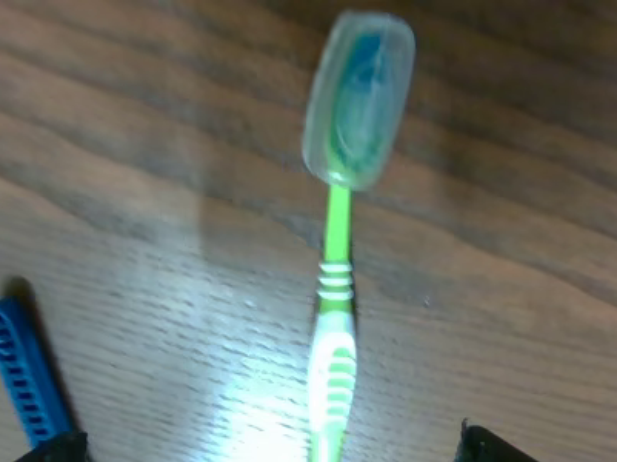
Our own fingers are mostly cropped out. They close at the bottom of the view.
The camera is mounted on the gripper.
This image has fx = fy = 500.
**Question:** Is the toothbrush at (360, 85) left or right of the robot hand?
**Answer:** The side of the gripper that the toothbrush at (360, 85) is on is the right.

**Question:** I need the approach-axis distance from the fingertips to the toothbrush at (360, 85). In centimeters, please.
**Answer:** Along the gripper's pointing direction, the toothbrush at (360, 85) lies ahead of the fingertips by 3.9 cm.

